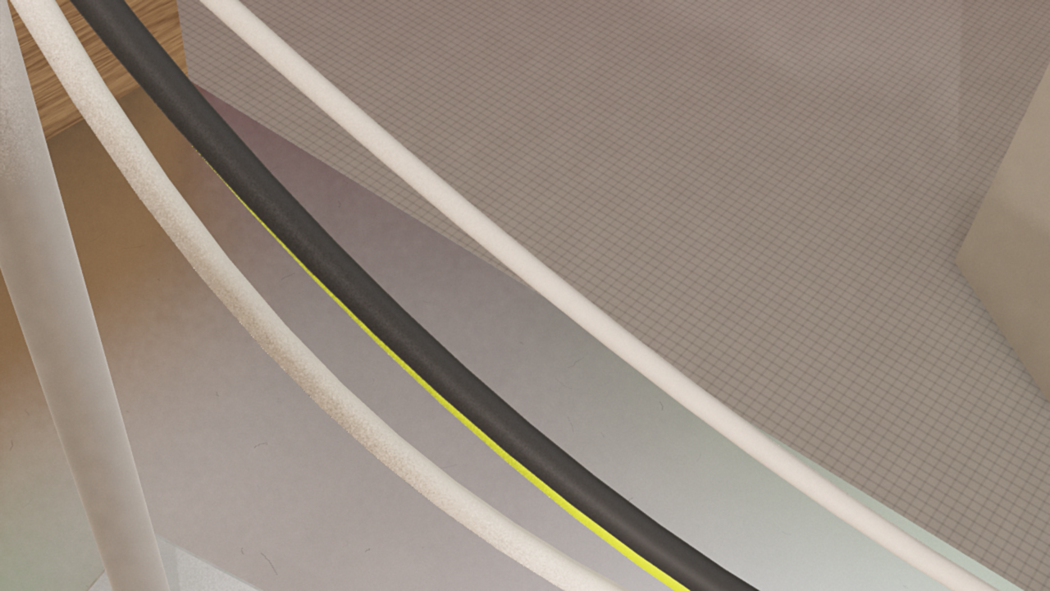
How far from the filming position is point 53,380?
0.329 meters

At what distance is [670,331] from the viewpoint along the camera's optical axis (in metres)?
1.692

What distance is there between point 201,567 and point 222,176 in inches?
11.88

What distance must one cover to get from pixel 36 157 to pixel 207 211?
0.391m

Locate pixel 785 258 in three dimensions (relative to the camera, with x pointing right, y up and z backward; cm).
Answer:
(38.8, 5.6, -180.8)

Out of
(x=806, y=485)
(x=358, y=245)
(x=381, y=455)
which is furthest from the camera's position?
(x=358, y=245)

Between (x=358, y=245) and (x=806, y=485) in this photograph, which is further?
(x=358, y=245)

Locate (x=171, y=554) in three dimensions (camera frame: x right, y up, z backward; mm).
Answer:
(-147, -107, -504)

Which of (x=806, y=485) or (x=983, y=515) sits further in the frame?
(x=983, y=515)

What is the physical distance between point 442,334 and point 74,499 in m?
0.190

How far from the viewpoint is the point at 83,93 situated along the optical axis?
0.810 feet

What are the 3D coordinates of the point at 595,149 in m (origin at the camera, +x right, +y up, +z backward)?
(0.114, 0.233, -1.944)

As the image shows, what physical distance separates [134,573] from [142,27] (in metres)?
0.232

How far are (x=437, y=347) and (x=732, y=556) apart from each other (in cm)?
32.5

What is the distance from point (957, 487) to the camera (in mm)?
1547

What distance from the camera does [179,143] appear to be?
69.9cm

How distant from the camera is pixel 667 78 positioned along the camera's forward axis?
2087 millimetres

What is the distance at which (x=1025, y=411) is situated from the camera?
5.387 ft

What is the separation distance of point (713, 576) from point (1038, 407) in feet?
5.055

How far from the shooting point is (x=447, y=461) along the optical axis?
1.849 ft

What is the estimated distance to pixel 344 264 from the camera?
248 mm

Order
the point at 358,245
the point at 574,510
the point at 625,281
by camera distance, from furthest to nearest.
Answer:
the point at 625,281, the point at 358,245, the point at 574,510
